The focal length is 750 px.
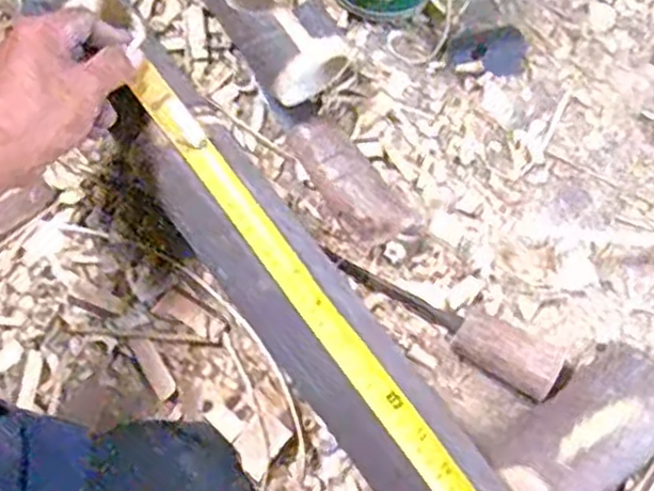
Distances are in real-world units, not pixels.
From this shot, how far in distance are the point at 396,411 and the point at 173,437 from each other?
7.20 inches

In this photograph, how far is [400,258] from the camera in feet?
1.92

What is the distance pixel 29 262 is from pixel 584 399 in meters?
0.42

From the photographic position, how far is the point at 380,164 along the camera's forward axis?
592mm

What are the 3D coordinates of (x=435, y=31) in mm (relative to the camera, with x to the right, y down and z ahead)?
(90, -176, 613)

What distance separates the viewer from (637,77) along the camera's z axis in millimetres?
619

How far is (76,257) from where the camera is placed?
560mm

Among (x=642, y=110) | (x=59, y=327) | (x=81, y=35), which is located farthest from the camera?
(x=642, y=110)

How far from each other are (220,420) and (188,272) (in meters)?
0.11

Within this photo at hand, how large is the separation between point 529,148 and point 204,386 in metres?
0.32

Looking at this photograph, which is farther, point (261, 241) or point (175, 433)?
point (175, 433)

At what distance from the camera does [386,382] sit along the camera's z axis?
476mm

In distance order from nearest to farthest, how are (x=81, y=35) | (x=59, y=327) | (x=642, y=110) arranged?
(x=81, y=35) → (x=59, y=327) → (x=642, y=110)

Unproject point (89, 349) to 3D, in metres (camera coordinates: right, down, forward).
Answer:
(-0.178, 0.078, 0.562)

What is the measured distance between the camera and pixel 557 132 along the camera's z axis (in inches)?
23.96

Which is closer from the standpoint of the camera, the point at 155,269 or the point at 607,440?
the point at 607,440

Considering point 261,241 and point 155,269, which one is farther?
point 155,269

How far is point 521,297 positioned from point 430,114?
163 millimetres

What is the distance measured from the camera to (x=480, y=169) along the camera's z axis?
0.60 metres

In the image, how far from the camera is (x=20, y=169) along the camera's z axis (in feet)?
1.45

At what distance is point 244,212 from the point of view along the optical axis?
50.0cm

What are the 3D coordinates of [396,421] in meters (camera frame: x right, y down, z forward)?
(0.044, 0.110, 0.469)

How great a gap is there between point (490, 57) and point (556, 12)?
0.237 feet
